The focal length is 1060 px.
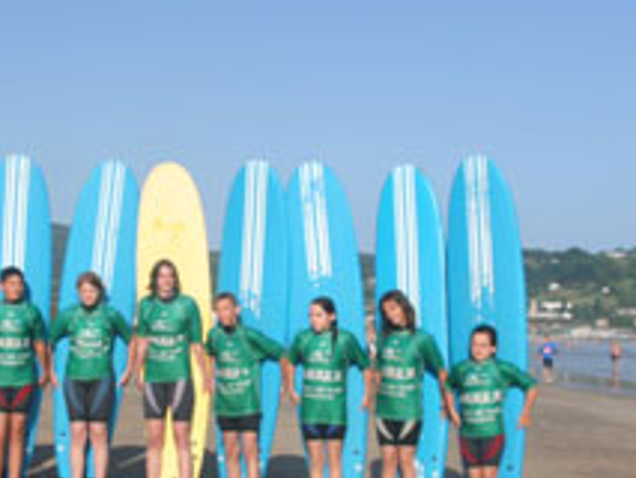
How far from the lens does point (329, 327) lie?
620 centimetres

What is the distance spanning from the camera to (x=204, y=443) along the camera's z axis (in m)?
7.04

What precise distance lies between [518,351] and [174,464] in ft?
7.26

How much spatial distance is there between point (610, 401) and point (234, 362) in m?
15.3

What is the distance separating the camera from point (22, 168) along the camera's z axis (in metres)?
7.30

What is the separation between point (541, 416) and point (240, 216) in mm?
9508

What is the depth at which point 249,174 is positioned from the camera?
7.34 metres

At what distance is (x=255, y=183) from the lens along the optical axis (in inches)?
287

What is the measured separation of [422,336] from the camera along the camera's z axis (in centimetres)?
606

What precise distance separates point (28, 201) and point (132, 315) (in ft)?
3.60

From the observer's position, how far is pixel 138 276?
23.2 ft

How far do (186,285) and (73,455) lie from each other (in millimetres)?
1420

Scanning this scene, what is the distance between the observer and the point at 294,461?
8.74 meters

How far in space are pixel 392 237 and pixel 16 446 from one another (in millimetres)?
2696

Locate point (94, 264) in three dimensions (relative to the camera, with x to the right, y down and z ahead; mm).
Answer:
(-1522, 175, 7056)

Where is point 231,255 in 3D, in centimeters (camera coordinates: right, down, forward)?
(-60, 12, 715)

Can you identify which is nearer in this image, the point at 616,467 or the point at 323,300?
the point at 323,300

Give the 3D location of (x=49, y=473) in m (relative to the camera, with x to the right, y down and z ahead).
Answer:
(-1.92, 1.68, 7.37)

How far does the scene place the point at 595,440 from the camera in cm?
1236
